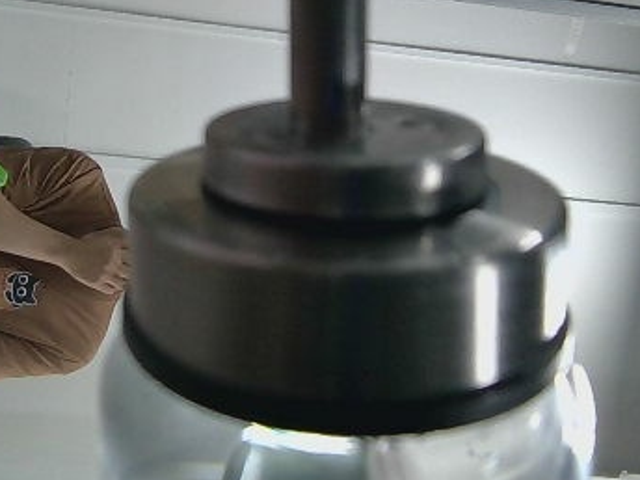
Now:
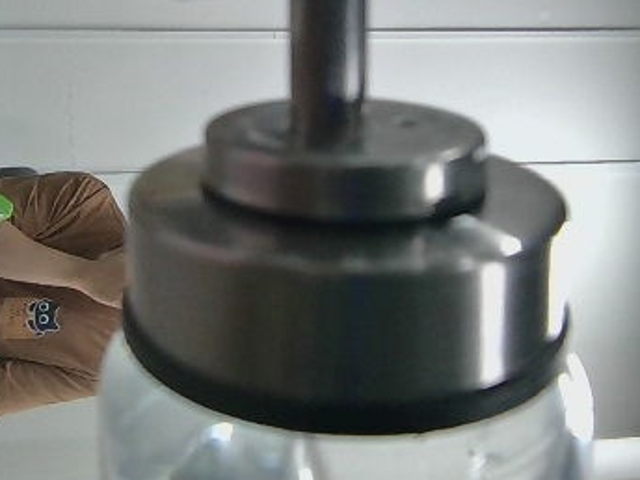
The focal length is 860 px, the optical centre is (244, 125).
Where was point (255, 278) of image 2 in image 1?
moved
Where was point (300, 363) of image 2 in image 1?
moved
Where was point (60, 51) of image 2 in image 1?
[66, 26]
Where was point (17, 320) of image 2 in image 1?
out of view
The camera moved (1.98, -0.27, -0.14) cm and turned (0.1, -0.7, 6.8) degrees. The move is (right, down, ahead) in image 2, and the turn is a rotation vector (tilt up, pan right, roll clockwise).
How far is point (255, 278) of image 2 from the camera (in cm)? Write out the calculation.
Match in image 1: it moved, so can't triangulate
Estimated depth ≈ 19.5 cm
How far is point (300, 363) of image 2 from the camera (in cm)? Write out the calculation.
Match in image 1: it moved, so can't triangulate
Estimated depth ≈ 19.2 cm
